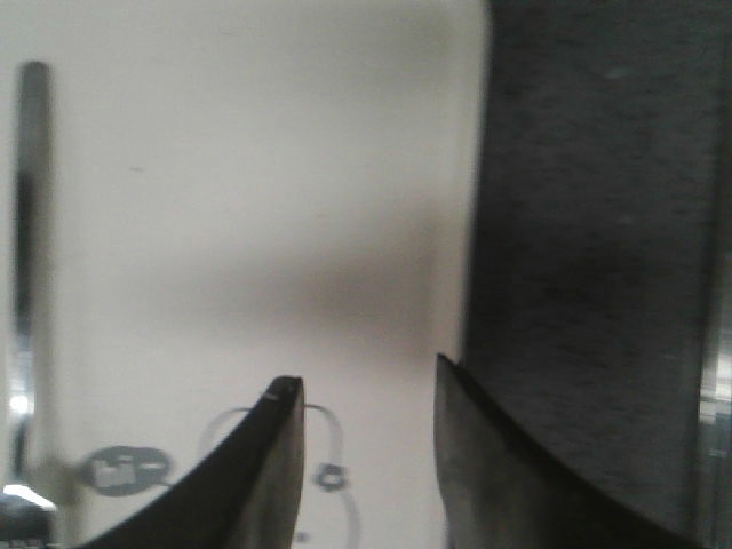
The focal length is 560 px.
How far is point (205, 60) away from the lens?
0.622ft

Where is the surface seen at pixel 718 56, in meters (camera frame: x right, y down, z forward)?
(0.125, -0.072, 0.199)

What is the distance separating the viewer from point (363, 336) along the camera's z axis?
0.652ft

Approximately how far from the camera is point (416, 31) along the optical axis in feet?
0.629

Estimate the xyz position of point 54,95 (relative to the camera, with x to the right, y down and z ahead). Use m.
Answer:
(-0.102, -0.055, 0.188)

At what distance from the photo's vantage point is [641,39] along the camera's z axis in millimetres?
198

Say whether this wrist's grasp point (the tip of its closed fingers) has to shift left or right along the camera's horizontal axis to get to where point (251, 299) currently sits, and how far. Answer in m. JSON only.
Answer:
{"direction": "left", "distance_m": 0.042}

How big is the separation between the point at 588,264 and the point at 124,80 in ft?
0.564

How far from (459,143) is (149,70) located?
106 millimetres

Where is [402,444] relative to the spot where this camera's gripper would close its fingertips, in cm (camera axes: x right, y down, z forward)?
(1.1, 3.4, 8.6)

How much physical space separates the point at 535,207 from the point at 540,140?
0.024 meters

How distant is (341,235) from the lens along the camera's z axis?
0.196 metres

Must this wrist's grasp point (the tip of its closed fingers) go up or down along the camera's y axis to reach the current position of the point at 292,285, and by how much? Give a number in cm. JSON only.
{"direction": "up", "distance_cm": 2.4}

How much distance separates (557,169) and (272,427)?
0.149 metres

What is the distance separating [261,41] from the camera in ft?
0.624

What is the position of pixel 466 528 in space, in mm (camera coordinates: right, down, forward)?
(17, 44, 94)

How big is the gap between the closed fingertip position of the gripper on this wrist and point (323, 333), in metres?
0.083

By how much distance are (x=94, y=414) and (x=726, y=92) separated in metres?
0.247

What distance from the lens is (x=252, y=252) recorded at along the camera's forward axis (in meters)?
0.194

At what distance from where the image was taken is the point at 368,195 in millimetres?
195

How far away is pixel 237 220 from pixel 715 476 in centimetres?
19.9

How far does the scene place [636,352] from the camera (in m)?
0.206
